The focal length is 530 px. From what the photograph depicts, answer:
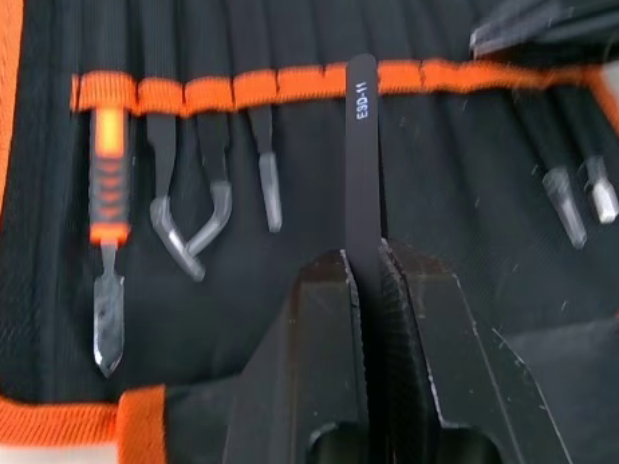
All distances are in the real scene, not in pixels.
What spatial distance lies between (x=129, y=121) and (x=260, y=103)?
0.137 ft

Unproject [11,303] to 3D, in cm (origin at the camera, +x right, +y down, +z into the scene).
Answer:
(-7.6, 1.8, 13.4)

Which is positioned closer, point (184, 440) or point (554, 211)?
point (184, 440)

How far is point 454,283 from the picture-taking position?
7.4 centimetres

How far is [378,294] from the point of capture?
0.089 metres

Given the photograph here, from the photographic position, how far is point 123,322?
142mm

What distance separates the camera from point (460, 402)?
2.31 inches

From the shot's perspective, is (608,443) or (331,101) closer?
(608,443)

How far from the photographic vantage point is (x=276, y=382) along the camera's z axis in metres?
0.063

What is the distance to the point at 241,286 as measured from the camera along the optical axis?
5.87 inches

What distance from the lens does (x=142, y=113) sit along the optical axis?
165 mm

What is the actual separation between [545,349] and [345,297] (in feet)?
0.343

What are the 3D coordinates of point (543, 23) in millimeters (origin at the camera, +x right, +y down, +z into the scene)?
(75, -67, 164)

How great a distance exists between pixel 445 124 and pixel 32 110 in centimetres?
13.0

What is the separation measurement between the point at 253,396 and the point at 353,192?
0.054 meters

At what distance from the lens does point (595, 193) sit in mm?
171

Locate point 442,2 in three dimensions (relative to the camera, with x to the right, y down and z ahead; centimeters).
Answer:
(5.1, -8.9, 19.7)

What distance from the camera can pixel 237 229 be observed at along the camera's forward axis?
0.157 metres

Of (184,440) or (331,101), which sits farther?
(331,101)

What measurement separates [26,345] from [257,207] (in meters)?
0.071

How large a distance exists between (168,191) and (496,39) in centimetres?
12.2
